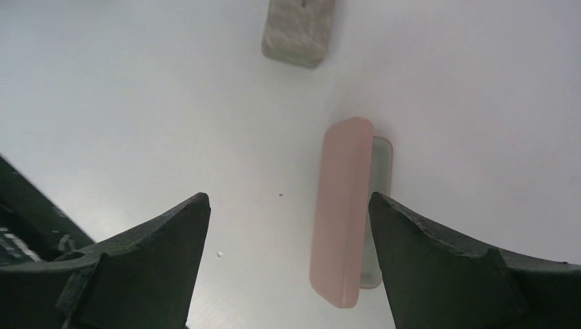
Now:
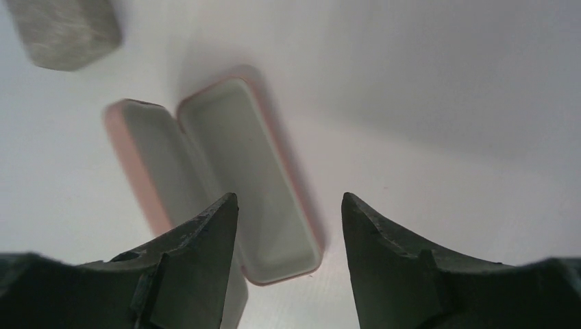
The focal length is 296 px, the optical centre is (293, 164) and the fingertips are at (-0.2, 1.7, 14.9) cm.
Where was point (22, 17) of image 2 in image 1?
[282, 12]
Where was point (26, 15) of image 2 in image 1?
[286, 13]
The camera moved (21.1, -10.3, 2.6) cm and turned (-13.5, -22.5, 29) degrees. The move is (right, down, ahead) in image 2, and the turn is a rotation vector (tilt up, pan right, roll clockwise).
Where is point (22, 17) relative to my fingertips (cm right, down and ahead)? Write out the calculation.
Same point in image 1: (282, 12)
Lens distortion: small
Without the rotation = (282, 12) rotated by (13.5, 22.5, -29) degrees = (297, -91)
Shift in x = 297 - 22 = 275 px
Pixels from centre = 297 - 293 = 4 px
Depth = (focal length * move right - pixels from centre * move ahead) / shift = (296 * 21.1 - 4 * 2.6) / 275 = (6245.6 - 10.4) / 275 = 6235.2 / 275 = 22.7 cm
Right of the camera ≈ -21.0 cm
Down from the camera ≈ -11.4 cm
From the fingertips = (right, down, depth) - fingertips = (-21.0, -11.4, 22.7) - (-0.2, 1.7, 14.9) = (-20.8, -13.1, 7.8) cm
Between the fingers? no
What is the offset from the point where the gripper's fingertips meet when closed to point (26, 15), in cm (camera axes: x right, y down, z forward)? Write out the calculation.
Same point in image 1: (286, 13)
Lens distortion: small
Without the rotation = (286, 13) rotated by (13.5, 22.5, -29) degrees = (302, -94)
Shift in x = 302 - 26 = 276 px
Pixels from centre = 302 - 293 = 9 px
Depth = (focal length * move right - pixels from centre * move ahead) / shift = (296 * 21.1 - 9 * 2.6) / 276 = (6245.6 - 23.4) / 276 = 6222.2 / 276 = 22.5 cm
Right of the camera ≈ -20.5 cm
Down from the camera ≈ -11.4 cm
From the fingertips = (right, down, depth) - fingertips = (-20.5, -11.4, 22.5) - (-0.2, 1.7, 14.9) = (-20.3, -13.1, 7.6) cm
Between the fingers? no
